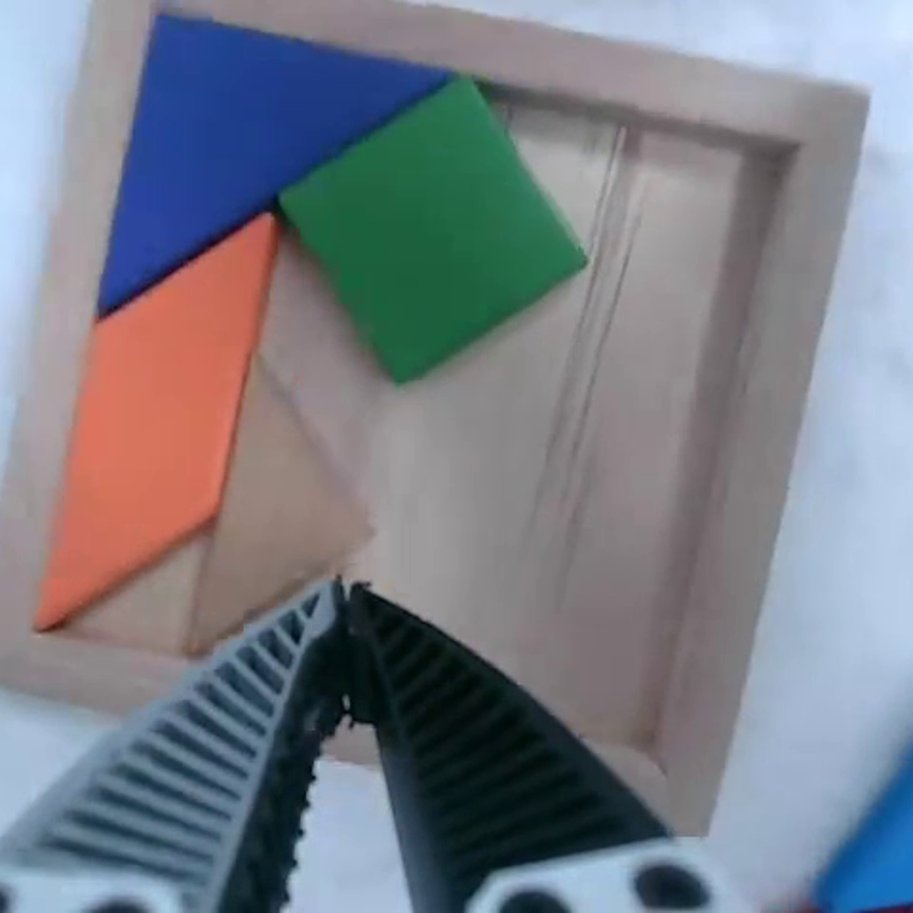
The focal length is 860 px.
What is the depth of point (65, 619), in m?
0.155
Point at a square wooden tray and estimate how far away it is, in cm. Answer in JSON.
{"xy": [824, 286], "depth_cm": 14.7}
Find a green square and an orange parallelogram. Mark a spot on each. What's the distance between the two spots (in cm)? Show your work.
Green square: at (430, 225), depth ~ 15.0 cm
Orange parallelogram: at (158, 411), depth ~ 15.4 cm
Offset in the image plane ~ 5.8 cm
Depth offset = 15.4 - 15.0 = 0.4 cm
Total distance = sqrt(offset in the image plane**2 + depth offset**2) = sqrt(5.8**2 + 0.4**2) = 5.8 cm
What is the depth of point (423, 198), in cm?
15.0
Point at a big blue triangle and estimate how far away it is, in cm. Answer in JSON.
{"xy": [246, 143], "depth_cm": 15.3}
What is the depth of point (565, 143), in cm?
15.3
